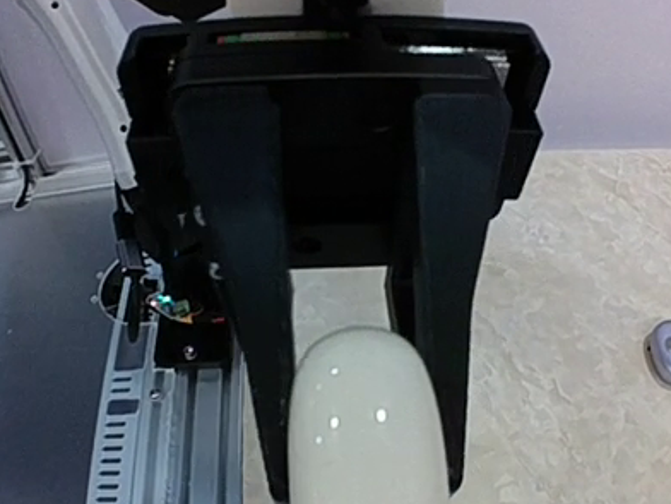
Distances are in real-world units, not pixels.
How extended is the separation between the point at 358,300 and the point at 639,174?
38.4cm

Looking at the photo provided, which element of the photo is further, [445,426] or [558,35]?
[558,35]

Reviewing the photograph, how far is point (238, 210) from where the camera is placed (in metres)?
0.10

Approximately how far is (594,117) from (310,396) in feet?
2.39

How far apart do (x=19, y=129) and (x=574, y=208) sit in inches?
25.73

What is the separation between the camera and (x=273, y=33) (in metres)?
0.12

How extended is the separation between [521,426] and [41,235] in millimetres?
542

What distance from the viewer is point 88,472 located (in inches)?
16.70

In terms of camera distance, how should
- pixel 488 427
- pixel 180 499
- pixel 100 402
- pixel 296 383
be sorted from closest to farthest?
pixel 296 383 < pixel 180 499 < pixel 488 427 < pixel 100 402

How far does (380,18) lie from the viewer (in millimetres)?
130

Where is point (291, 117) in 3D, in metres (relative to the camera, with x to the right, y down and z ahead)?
(-0.009, -0.028, 0.120)

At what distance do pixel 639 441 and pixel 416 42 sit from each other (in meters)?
0.41

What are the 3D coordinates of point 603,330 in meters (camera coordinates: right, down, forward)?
(0.243, 0.069, 0.488)

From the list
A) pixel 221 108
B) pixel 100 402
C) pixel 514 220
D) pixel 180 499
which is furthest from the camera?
pixel 514 220

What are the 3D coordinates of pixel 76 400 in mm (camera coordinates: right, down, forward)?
(-230, 127, 470)

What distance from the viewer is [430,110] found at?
11.1 cm

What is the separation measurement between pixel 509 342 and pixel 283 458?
1.401 ft

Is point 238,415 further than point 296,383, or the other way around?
point 238,415

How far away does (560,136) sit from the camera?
2.353 ft

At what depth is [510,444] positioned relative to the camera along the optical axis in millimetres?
423

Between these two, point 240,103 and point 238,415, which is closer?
point 240,103

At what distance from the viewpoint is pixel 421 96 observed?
11.1cm

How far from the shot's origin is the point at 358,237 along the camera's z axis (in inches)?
6.00
